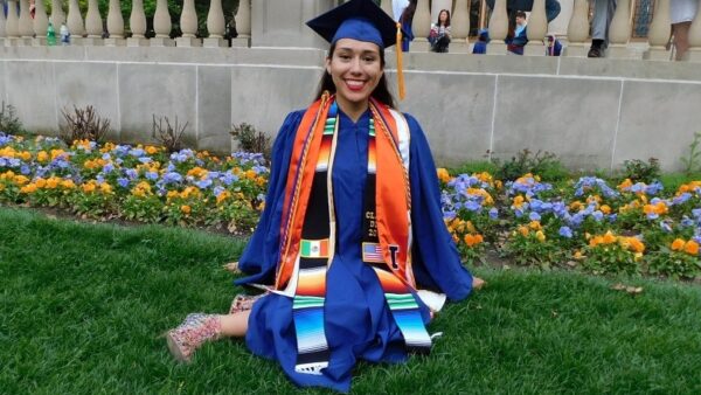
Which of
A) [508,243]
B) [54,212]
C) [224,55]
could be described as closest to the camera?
[508,243]

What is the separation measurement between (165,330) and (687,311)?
261 centimetres

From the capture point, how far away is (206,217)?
452cm

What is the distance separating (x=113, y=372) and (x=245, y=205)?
2.23 meters

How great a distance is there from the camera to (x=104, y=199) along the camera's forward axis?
466 cm

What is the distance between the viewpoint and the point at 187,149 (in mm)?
6461

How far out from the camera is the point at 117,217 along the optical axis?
4.61m

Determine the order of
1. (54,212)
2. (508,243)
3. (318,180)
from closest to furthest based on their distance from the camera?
1. (318,180)
2. (508,243)
3. (54,212)

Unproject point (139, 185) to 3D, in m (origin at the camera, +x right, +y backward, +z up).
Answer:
(-1.65, -4.73, 0.10)

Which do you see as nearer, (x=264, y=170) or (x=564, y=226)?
(x=564, y=226)

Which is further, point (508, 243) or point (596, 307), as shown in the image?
point (508, 243)

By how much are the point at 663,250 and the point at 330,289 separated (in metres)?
2.33

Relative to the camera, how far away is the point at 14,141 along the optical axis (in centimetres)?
667

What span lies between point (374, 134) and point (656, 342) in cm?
161

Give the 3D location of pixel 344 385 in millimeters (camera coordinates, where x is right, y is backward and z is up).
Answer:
(-26, -2396, -745)

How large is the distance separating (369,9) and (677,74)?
3.89 meters

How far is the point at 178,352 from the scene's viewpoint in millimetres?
2564

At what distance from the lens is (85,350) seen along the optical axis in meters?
2.60

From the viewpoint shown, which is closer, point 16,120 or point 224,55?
point 224,55

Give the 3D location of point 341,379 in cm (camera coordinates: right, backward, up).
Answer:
(-4, -243, -73)

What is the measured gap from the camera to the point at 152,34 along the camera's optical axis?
13211 millimetres

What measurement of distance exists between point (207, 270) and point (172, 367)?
43.1 inches

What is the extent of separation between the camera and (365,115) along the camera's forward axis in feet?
9.58
